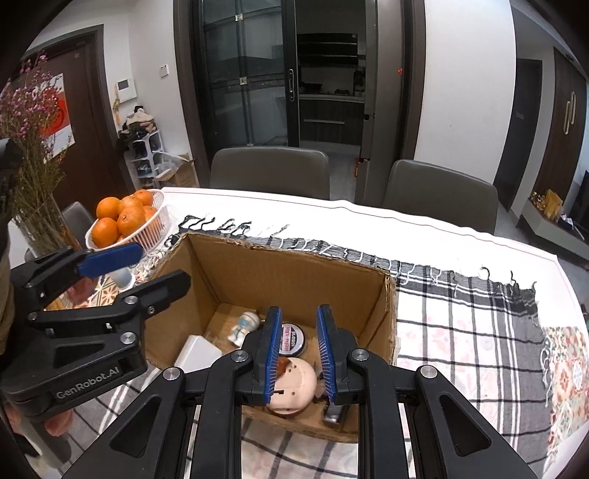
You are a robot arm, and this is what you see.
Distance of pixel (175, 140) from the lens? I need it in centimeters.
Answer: Estimated at 144.8 cm.
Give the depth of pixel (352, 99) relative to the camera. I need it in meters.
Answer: Somewhere near 2.461 m.
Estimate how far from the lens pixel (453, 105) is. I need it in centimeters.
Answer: About 80.8 cm.
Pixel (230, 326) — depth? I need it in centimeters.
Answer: It's about 31.2 cm away.
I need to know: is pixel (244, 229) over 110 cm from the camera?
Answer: No
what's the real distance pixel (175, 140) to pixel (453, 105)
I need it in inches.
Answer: It comes to 75.8 in.
